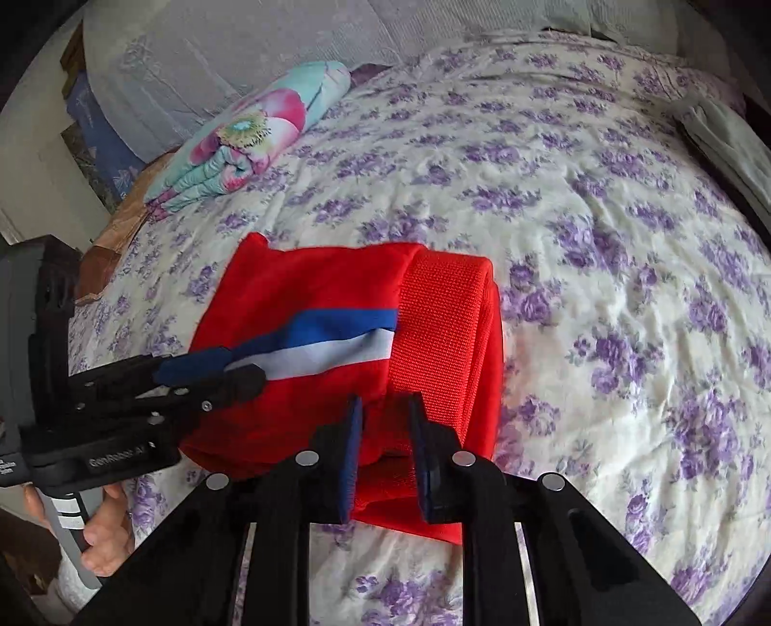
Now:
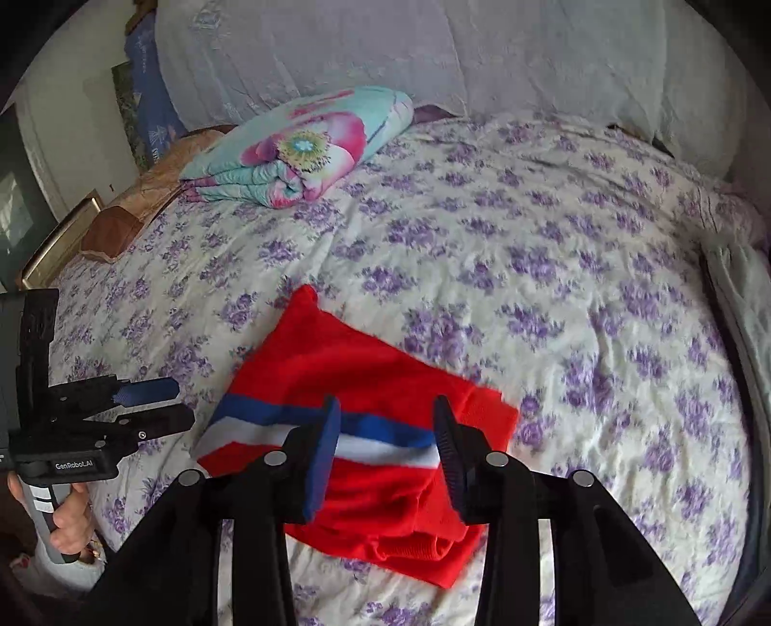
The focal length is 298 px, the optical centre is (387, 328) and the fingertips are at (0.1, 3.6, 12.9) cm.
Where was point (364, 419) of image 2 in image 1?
[311, 325]
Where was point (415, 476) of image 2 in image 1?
[367, 374]
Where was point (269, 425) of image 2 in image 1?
[221, 371]
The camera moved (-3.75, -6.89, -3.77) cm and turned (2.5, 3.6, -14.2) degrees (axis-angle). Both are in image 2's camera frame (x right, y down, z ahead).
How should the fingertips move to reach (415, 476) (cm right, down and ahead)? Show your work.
In image 1: (367, 374)
Lens distortion: too large to triangulate
Depth ≈ 15.9 cm
Right of the camera ≈ 1.6 cm
Down from the camera ≈ 8.7 cm
From the fingertips = (right, down, depth) - fingertips = (1.6, 8.7, 15.9) - (0.1, 3.6, 12.9) = (1.5, 5.1, 3.0) cm
Would closing now pinch that exact spot? no
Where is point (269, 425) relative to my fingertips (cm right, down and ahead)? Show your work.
In image 1: (221, 371)
Lens distortion: too large to triangulate
Depth ≈ 20.5 cm
Right of the camera ≈ -9.0 cm
Down from the camera ≈ 7.4 cm
From the fingertips = (right, down, depth) - fingertips = (-9.0, 7.4, 20.5) - (0.1, 3.6, 12.9) = (-9.1, 3.8, 7.6) cm
Would closing now pinch that exact spot? no
